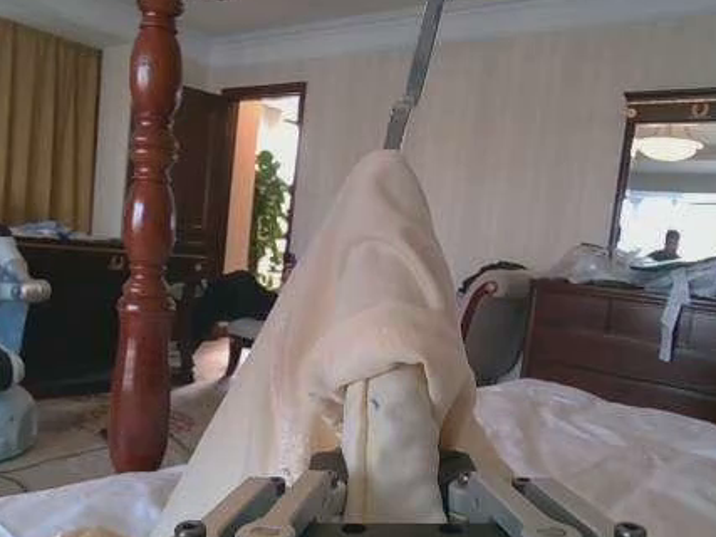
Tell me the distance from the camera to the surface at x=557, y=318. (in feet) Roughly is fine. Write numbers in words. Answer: eleven feet
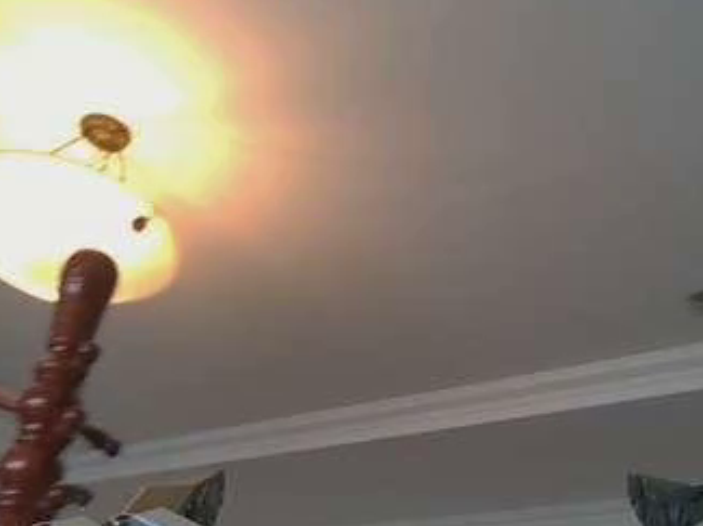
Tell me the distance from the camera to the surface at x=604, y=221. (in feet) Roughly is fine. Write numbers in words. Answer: eight feet
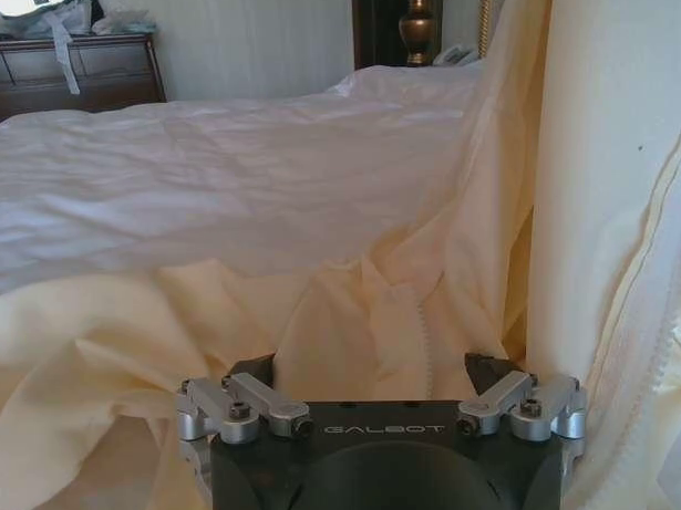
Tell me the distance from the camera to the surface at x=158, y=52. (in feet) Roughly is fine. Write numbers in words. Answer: ten feet
